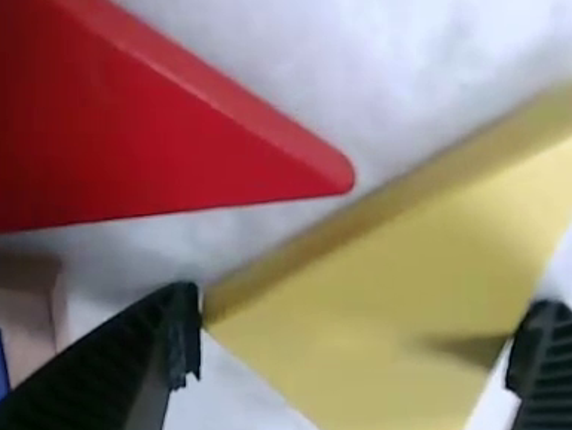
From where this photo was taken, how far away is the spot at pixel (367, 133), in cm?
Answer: It's about 9.8cm away.
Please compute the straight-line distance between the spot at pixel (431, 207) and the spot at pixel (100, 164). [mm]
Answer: Somewhere around 47mm.
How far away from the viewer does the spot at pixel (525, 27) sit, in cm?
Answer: The depth is 8.8cm.
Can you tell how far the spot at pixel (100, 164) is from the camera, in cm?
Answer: 8.9cm from the camera.
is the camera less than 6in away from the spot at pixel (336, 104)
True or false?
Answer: True
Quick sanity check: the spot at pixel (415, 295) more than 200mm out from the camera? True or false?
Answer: False
